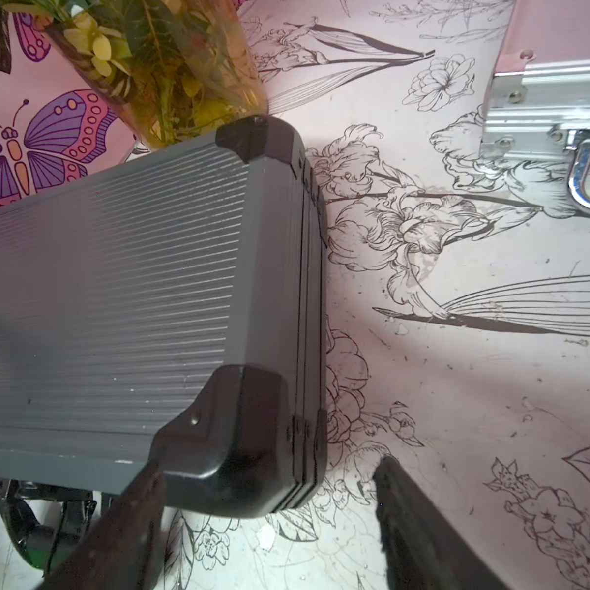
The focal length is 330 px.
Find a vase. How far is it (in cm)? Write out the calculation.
Pixel: (161, 56)
Opposite edges: (91, 86), (244, 35)
Apparent size = sqrt((244 - 91)^2 + (86 - 35)^2) = 161 px
Physical size: about 14.8 cm
Depth = focal length * physical size / apparent size = 330 * 14.8 / 161 = 30.3 cm
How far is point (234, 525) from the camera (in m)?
0.207
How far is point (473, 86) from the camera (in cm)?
27.9
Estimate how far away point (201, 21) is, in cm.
27.7
